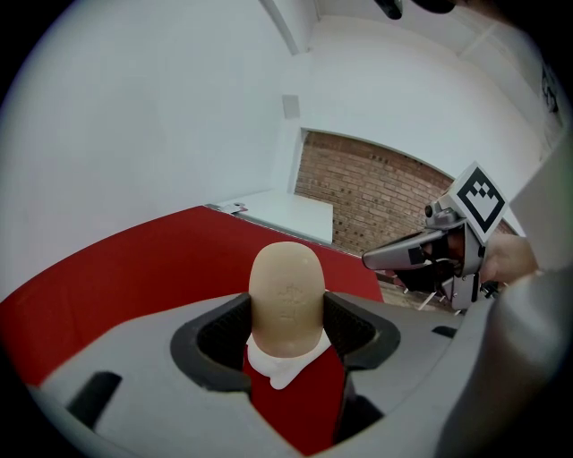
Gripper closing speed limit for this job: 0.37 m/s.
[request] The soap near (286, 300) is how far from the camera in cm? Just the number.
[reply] 8.2
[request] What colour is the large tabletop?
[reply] The large tabletop is red.
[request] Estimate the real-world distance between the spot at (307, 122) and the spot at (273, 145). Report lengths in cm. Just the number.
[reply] 44.5
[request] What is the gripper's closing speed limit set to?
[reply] 0.37 m/s
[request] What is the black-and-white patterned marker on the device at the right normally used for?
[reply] It is normally used to let a camera track the position and orientation of whatever it is attached to.
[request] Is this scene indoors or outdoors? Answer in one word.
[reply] Indoors
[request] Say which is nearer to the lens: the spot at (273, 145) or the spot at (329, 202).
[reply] spot at (273, 145)
